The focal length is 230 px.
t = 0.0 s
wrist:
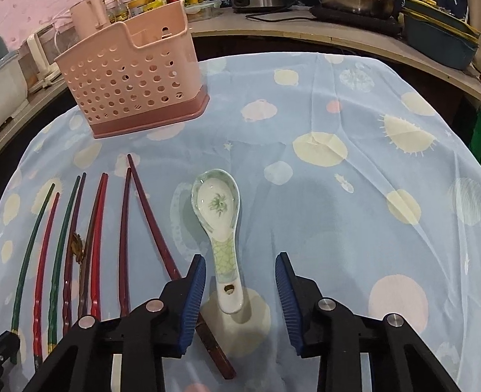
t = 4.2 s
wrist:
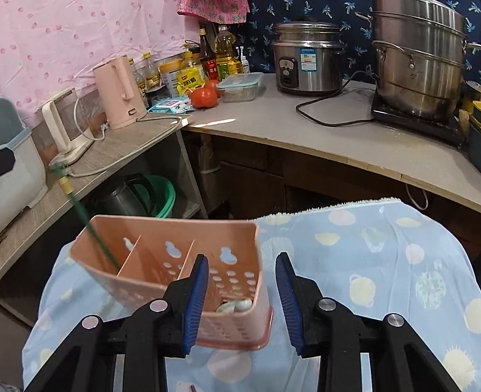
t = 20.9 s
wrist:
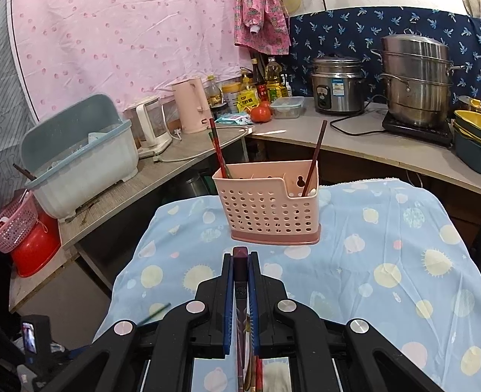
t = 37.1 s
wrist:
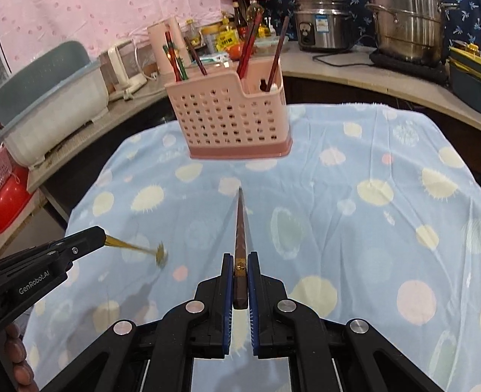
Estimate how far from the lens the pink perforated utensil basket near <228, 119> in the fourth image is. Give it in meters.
Looks like 0.347 m.
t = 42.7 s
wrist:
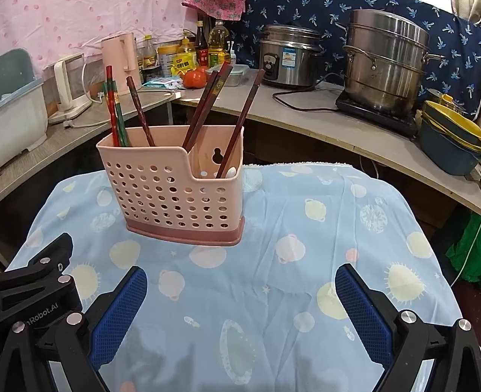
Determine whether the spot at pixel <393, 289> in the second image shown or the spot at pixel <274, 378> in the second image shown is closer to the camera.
Going with the spot at pixel <274, 378> in the second image shown.
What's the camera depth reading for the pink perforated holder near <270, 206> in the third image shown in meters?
Somewhere near 0.411 m.
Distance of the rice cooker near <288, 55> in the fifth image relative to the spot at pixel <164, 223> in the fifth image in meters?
0.755 m
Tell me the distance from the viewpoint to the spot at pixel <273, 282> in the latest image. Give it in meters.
Approximately 0.271 m.
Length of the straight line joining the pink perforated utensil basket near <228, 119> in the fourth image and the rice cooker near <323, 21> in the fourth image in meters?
My estimate is 0.746 m.
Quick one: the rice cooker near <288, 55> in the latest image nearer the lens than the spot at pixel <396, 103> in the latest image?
No
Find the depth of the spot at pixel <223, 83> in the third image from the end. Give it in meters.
The spot at pixel <223, 83> in the third image from the end sits about 1.233 m away.
